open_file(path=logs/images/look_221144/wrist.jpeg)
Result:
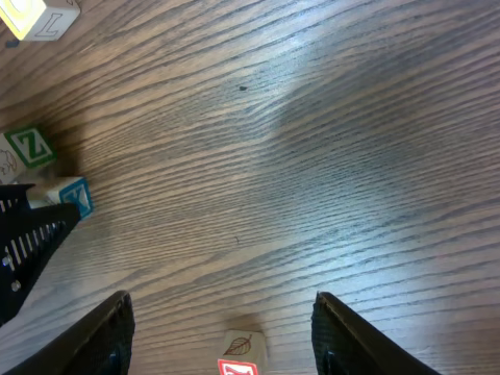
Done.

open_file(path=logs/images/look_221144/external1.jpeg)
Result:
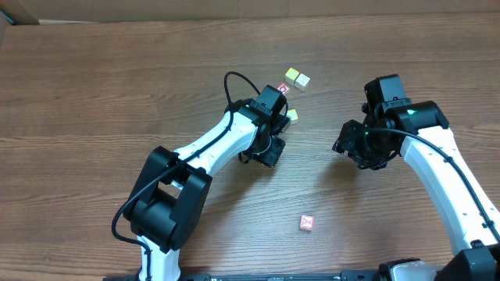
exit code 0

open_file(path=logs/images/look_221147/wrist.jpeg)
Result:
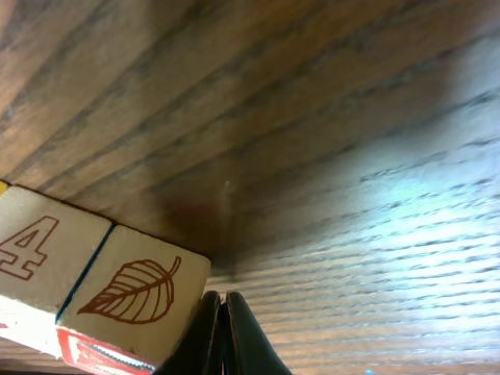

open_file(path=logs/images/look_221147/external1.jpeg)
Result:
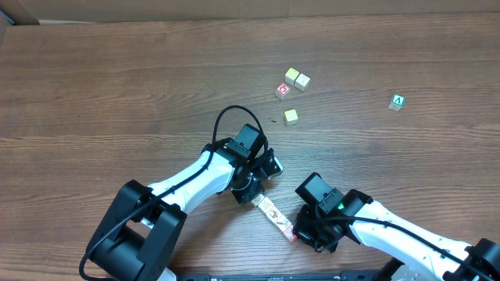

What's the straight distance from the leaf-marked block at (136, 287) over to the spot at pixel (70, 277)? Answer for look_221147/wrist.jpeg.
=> That's roughly 1.7 cm.
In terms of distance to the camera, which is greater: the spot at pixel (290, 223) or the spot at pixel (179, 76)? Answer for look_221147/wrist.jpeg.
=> My answer is the spot at pixel (290, 223).
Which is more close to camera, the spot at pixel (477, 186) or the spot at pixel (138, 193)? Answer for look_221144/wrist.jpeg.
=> It looks like the spot at pixel (477, 186) is nearer.
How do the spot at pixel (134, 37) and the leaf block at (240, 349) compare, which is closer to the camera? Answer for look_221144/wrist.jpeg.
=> It looks like the spot at pixel (134, 37) is nearer.
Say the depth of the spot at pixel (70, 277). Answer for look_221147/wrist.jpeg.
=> Somewhere near 8.2 cm.
